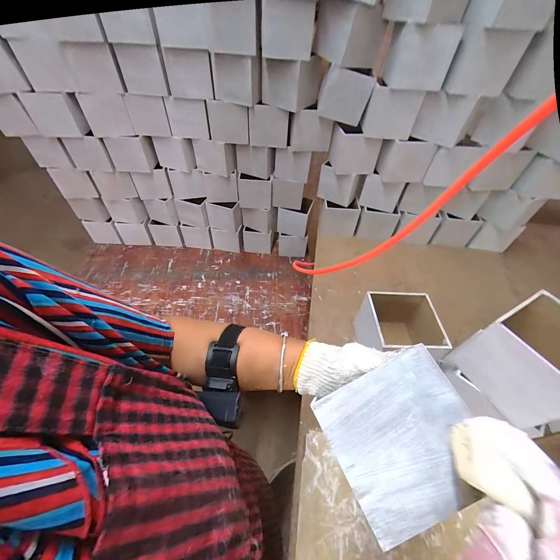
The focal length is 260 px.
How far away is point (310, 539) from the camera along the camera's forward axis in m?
0.415

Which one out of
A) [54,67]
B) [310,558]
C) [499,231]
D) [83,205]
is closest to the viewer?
[310,558]

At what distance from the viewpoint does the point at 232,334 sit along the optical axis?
12.37 inches

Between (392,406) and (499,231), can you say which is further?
(499,231)

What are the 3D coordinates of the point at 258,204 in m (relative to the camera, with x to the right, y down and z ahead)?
(-0.080, -0.275, 0.948)

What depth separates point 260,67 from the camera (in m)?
0.709

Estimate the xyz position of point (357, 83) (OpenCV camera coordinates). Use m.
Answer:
(0.198, -0.501, 0.663)

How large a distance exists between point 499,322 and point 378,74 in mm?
686

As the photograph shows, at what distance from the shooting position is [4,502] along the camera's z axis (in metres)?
0.102

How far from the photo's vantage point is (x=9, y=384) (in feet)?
0.401

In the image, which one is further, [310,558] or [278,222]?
[278,222]

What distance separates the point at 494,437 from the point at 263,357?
0.666ft

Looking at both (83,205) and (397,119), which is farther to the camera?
(83,205)

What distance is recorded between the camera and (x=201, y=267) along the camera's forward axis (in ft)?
3.444

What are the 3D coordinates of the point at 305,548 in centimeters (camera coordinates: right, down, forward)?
(4.0, 42.1, 40.9)

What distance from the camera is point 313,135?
77.2 cm

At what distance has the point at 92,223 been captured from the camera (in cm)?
102.7

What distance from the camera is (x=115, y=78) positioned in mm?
666

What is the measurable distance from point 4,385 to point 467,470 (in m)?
0.257

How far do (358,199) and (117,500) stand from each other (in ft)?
2.987

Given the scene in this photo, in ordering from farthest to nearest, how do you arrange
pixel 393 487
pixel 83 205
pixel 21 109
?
pixel 83 205 > pixel 21 109 > pixel 393 487

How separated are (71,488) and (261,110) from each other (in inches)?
33.95

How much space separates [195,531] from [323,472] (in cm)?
38.2
